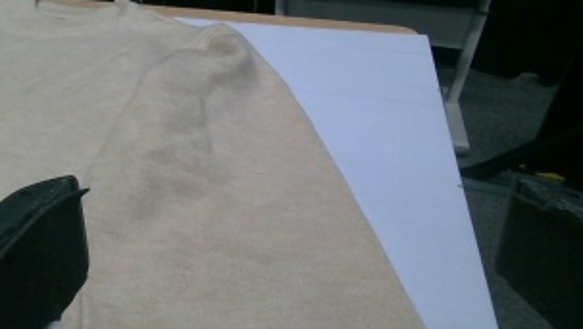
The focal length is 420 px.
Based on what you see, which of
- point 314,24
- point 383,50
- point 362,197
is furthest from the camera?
point 314,24

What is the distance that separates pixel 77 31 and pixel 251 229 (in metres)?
0.33

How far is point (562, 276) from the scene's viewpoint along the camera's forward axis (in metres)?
0.08

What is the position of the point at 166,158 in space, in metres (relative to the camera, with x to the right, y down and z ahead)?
(-0.065, -0.003, 0.212)

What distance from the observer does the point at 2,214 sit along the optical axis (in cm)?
6.7

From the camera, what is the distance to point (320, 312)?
0.539 ft

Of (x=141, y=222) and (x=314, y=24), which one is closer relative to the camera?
(x=141, y=222)

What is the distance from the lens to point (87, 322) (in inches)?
5.91

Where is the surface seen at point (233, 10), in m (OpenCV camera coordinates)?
(-0.244, -0.643, 1.754)

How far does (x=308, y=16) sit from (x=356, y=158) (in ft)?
5.05

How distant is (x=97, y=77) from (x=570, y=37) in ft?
6.87

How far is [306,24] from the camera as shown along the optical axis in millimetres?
525

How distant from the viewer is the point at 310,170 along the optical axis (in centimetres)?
24.7

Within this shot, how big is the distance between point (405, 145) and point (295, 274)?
0.14 metres

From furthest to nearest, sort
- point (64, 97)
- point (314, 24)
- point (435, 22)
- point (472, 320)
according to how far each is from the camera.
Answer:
1. point (435, 22)
2. point (314, 24)
3. point (64, 97)
4. point (472, 320)

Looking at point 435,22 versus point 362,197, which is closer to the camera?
point 362,197

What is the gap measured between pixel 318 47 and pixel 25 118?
26.5 cm

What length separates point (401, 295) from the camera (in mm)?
176

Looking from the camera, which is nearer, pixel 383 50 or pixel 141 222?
pixel 141 222

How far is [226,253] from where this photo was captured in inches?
7.27

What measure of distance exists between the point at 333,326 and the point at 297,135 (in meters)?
0.14

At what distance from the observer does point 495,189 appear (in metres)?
1.37

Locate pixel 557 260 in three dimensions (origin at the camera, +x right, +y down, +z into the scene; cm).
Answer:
(4.8, 1.8, 8.0)
